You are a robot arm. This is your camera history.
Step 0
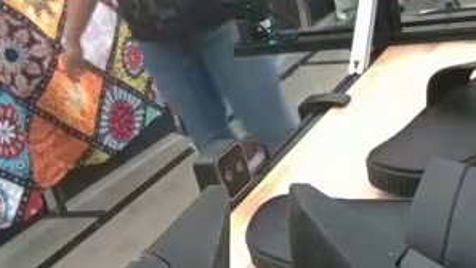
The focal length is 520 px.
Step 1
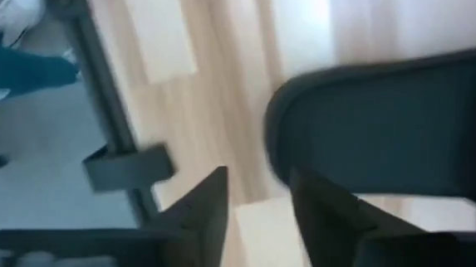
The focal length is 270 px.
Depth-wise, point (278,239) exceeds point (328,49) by 4 centimeters.
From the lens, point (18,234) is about 4 centimeters away.
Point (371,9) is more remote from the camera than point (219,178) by 7 centimeters.
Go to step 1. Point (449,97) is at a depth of 15 centimeters.
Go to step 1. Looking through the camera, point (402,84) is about 15 centimeters away.
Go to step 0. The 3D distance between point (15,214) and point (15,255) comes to 17 centimeters.
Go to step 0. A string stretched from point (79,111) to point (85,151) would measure 20 centimeters.
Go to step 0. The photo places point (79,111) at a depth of 242 centimeters.
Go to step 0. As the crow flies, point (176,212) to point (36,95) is 80 centimeters.
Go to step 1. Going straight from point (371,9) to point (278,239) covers 17 centimeters.
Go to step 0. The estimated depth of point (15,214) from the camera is 221 centimeters.
